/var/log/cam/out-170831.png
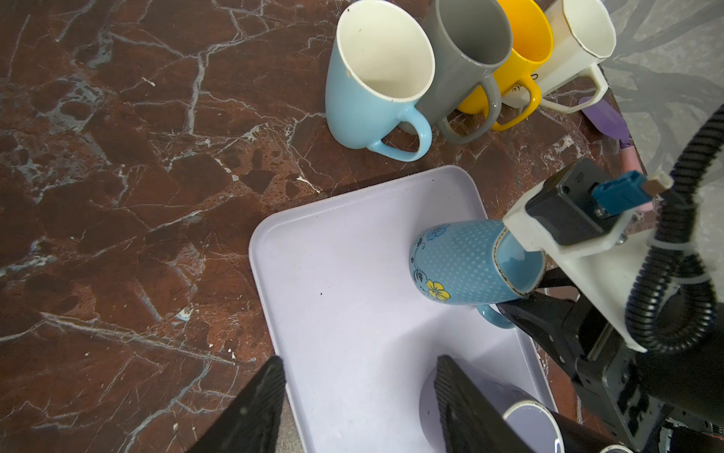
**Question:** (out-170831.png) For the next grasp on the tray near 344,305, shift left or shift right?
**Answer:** Left

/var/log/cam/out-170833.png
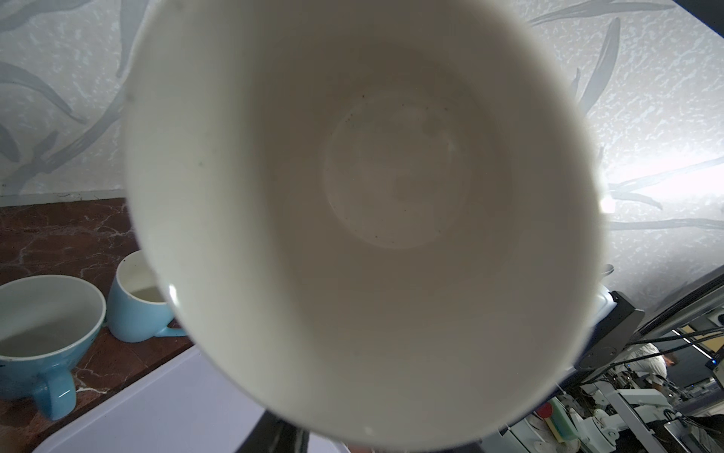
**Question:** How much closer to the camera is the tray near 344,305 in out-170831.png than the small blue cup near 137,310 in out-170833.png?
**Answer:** 47 mm

